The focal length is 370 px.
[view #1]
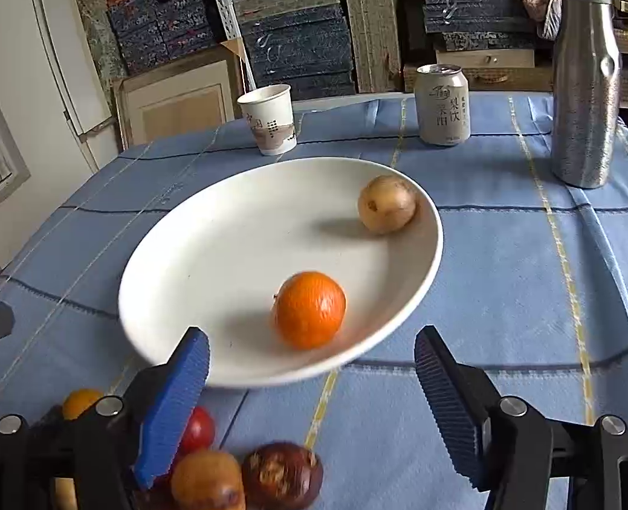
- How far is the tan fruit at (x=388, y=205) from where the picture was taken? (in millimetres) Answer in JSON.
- {"answer_mm": 275}
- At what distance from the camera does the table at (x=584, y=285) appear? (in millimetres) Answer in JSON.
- {"answer_mm": 217}
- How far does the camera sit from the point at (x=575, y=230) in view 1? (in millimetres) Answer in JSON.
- {"answer_mm": 259}
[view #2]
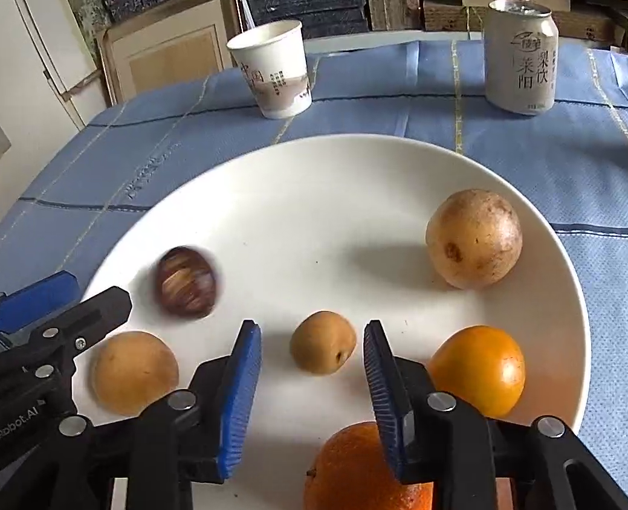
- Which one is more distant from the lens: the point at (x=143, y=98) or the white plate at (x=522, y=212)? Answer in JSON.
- {"answer": "point at (x=143, y=98)"}
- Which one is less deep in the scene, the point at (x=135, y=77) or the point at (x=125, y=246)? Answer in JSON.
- {"answer": "point at (x=125, y=246)"}
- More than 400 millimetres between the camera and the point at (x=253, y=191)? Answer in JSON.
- {"answer": false}
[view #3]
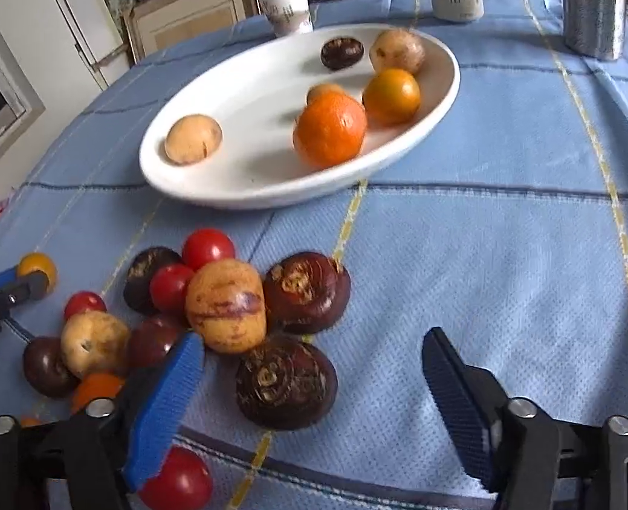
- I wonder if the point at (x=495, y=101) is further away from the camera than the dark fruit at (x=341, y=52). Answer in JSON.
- {"answer": false}
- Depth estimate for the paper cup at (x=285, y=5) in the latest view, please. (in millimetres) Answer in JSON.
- {"answer_mm": 404}
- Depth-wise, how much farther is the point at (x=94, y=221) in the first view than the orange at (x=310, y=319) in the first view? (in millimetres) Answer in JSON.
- {"answer_mm": 262}
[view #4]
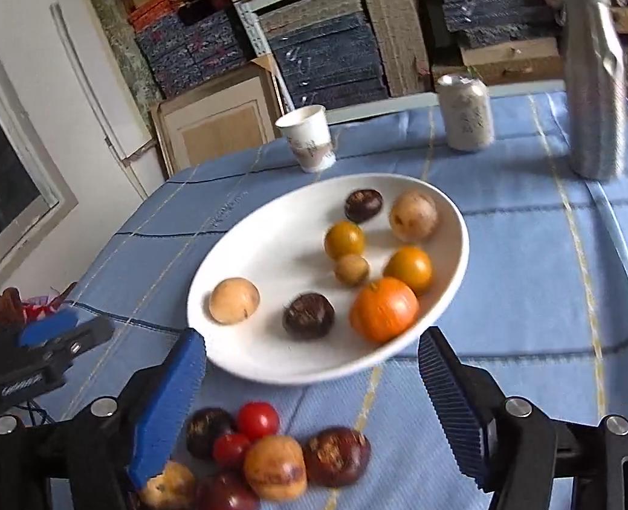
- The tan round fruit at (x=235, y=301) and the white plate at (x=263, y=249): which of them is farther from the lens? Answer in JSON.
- {"answer": "white plate"}
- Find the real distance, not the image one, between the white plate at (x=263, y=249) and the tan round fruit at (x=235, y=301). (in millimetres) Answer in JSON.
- {"answer_mm": 98}
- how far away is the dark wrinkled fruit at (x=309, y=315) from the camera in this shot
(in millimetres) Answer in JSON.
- {"answer_mm": 279}
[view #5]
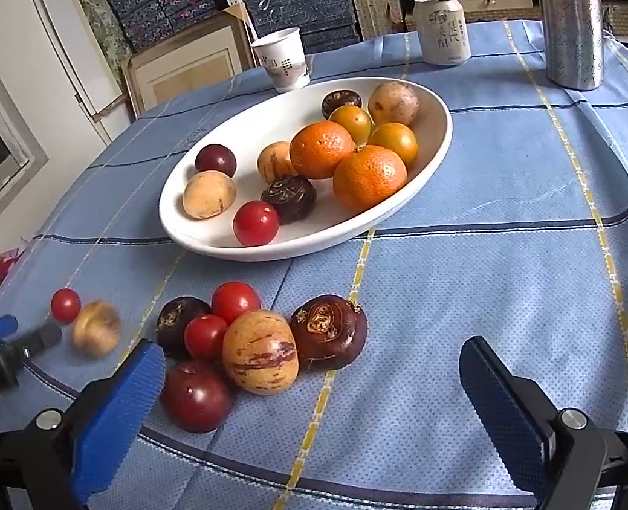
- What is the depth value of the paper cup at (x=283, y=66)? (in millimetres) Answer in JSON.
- {"answer_mm": 470}
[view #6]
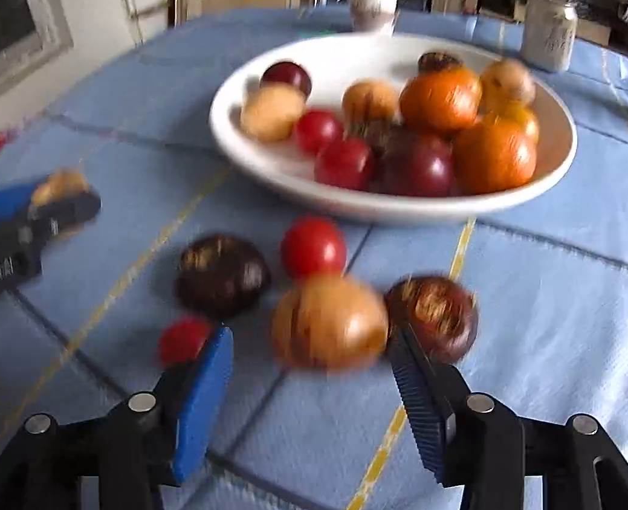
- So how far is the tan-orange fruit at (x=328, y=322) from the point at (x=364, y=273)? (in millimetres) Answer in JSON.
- {"answer_mm": 63}
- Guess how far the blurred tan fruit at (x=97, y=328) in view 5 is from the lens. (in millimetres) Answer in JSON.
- {"answer_mm": 238}
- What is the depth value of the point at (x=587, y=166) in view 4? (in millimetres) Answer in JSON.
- {"answer_mm": 306}
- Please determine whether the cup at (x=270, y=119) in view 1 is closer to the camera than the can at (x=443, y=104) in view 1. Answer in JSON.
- {"answer": false}
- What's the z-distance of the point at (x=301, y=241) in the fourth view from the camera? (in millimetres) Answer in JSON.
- {"answer_mm": 399}
